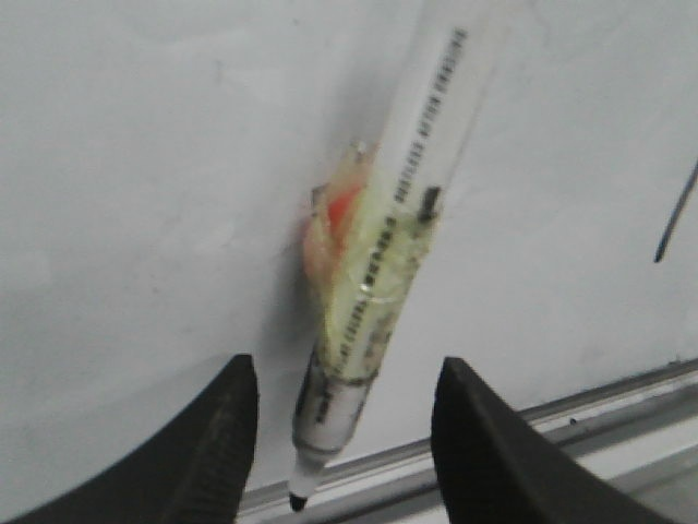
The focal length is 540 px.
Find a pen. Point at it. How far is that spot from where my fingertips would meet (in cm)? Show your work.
Where the fingertips would meet: pixel (347, 393), depth ~ 11.6 cm
Pen: pixel (376, 212), depth ~ 9.6 cm
Ahead = object depth - fingertip depth = 9.6 - 11.6 = -2.0 cm
Right of the fingertips ~ 0.5 cm
Down from the fingertips ~ -3.8 cm
Distance = sqrt(ahead**2 + right**2 + down**2) = sqrt((-2.0)**2 + 0.5**2 + (-3.8)**2) = 4.3 cm
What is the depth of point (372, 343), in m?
0.103
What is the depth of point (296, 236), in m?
0.119
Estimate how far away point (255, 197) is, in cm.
11.1
